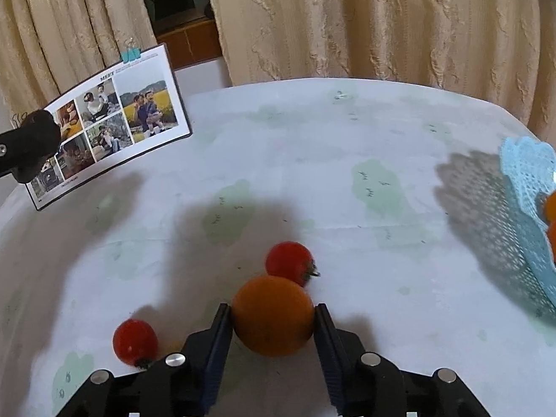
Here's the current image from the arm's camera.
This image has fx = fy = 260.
(1) To widen the gap between the orange at pixel x=272, y=309 and the photo booklet at pixel x=124, y=112 by moving only the orange at pixel x=272, y=309, should it be shoved right or left in the image?
Solution: right
(2) If the picture were reflected across its vertical centre line, is the orange at pixel x=272, y=309 then to the right or left of the photo booklet at pixel x=124, y=112?
Solution: left
(3) After mirroring the image top-to-bottom, which would appear higher, the orange at pixel x=272, y=309 or the photo booklet at pixel x=124, y=112?
Solution: the orange
(4) Using top-left origin pixel coordinates, which of the photo booklet at pixel x=124, y=112 or the orange at pixel x=272, y=309 has the maximum vertical coordinate?
Solution: the orange
(5) With view-space z negative in front of the camera, would the orange at pixel x=272, y=309 or the photo booklet at pixel x=124, y=112 have a z of greater magnitude? Answer the photo booklet at pixel x=124, y=112 or the orange at pixel x=272, y=309.
Solution: the photo booklet
(6) Suppose the orange at pixel x=272, y=309 and the photo booklet at pixel x=124, y=112 were shifted, keeping their distances from the camera, so it looked straight through both. Which would be in front, the photo booklet at pixel x=124, y=112 or the orange at pixel x=272, y=309?
Solution: the orange
